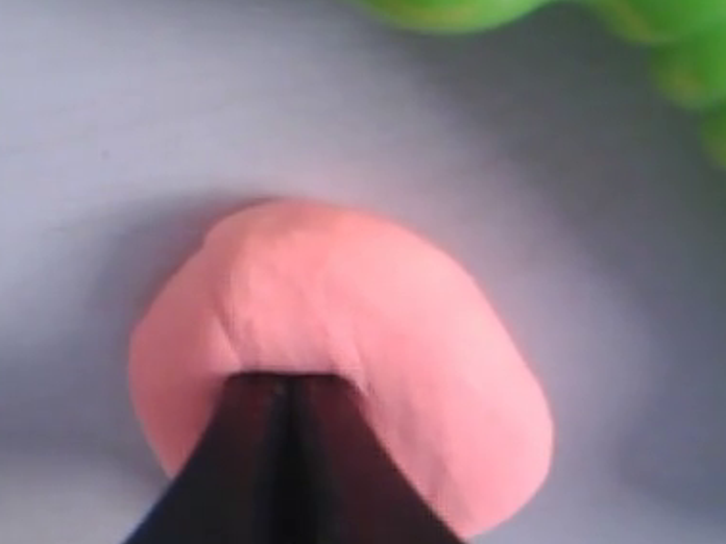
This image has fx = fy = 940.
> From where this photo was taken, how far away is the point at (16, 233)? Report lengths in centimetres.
12 centimetres
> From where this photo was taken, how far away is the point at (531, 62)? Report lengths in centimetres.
11 centimetres
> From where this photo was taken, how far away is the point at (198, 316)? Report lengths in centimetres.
12 centimetres
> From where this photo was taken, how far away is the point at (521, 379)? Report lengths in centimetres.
13 centimetres
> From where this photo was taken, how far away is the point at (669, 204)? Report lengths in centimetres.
12 centimetres
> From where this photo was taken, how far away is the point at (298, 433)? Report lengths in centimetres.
10 centimetres
